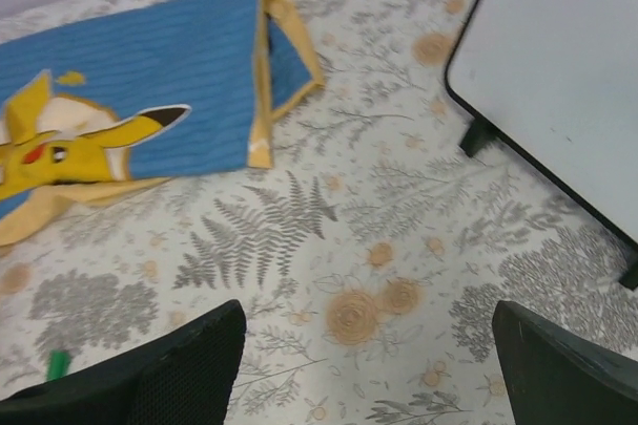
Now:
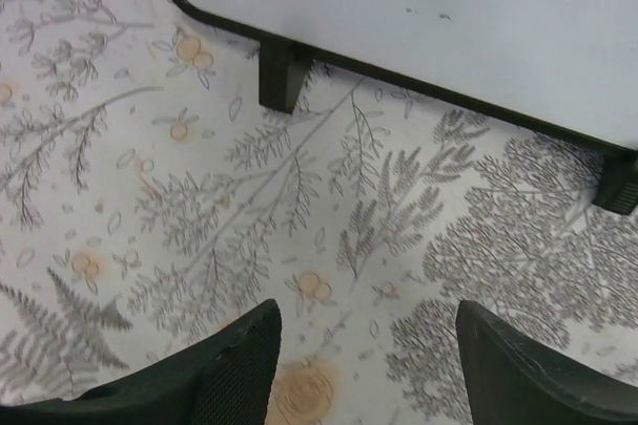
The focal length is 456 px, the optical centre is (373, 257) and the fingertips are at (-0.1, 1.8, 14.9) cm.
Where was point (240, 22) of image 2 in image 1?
[470, 105]
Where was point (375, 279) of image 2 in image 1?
[470, 259]
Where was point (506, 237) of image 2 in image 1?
[555, 274]
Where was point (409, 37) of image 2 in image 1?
[548, 143]
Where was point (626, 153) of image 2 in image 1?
out of view
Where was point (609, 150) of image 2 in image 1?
out of view
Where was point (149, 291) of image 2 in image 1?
[354, 209]
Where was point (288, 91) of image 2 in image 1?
[474, 147]
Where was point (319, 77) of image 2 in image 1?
[495, 147]
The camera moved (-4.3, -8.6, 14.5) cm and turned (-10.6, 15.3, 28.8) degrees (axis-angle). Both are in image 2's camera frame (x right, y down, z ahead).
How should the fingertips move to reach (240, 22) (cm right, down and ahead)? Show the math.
Match in image 1: (470, 105)
Lens distortion: small, but the point shifts too little to triangulate reliably
Depth by eye: about 19.0 cm
Right of the camera = (x - centre x) * depth / focal length = (240 - 373) * 19.0 / 456 = -5.5 cm
Down from the camera = (y - centre y) * depth / focal length = (22 - 257) * 19.0 / 456 = -9.8 cm
Offset = (right, down, depth) - fingertips = (-5.5, -9.8, 19.0) - (-0.1, 1.8, 14.9) = (-5.4, -11.6, 4.1) cm
Between the fingers? no
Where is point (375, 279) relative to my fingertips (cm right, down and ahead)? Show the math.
Match in image 1: (470, 259)
Lens distortion: small
Without the rotation = (470, 259) rotated by (10.6, -15.3, -28.8) degrees = (320, 160)
Shift in y = 160 - 279 = -119 px
Pixels from centre = 160 - 257 = -97 px
Depth = (focal length * move down - pixels from centre * move ahead) / shift = (456 * (-8.6) - (-97) * 14.5) / (-119) = (-3921.6 - (-1406.5)) / (-119) = -2515.1 / (-119) = 21.1 cm
Right of the camera = (x - centre x) * depth / focal length = (375 - 373) * 21.1 / 456 = 0.1 cm
Down from the camera = (y - centre y) * depth / focal length = (279 - 257) * 21.1 / 456 = 1.0 cm
Offset = (right, down, depth) - fingertips = (0.1, 1.0, 21.1) - (-0.1, 1.8, 14.9) = (0.2, -0.8, 6.2) cm
Between the fingers? no
